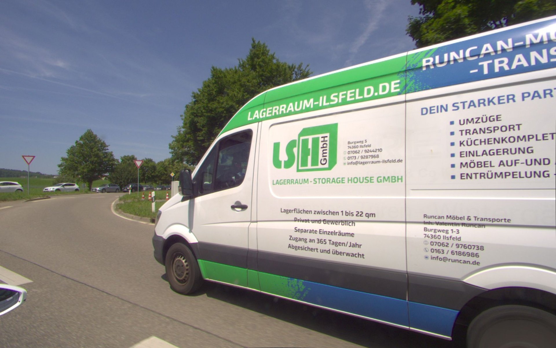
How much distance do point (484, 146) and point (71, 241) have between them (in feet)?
28.5

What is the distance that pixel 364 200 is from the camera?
2.44m

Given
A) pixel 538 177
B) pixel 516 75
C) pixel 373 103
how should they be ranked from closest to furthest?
pixel 538 177 < pixel 516 75 < pixel 373 103

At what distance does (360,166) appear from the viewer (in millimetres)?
2521

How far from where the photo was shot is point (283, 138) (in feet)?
9.87

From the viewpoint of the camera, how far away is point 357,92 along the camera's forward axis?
8.57 ft

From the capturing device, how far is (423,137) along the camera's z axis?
2.27 m

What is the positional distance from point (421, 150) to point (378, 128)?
41 centimetres

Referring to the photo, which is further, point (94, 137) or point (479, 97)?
point (94, 137)

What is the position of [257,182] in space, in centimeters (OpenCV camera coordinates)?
(-25, 4, 340)

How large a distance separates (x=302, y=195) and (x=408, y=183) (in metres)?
0.97

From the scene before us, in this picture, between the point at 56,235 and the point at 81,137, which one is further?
the point at 81,137

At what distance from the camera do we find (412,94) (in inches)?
92.8

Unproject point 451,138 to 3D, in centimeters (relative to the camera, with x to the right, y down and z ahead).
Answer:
(132, -30, 217)

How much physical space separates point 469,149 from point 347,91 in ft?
3.70

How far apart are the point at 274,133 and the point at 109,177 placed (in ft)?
241

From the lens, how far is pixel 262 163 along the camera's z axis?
3007 millimetres

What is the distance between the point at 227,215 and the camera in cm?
338

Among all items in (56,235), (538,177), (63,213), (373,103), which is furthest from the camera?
(63,213)

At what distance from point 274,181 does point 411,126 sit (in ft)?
4.56

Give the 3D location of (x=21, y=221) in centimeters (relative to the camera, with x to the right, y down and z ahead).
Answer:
(-983, 156, 1090)

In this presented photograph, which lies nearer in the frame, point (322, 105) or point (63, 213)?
point (322, 105)

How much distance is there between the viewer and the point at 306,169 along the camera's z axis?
282cm
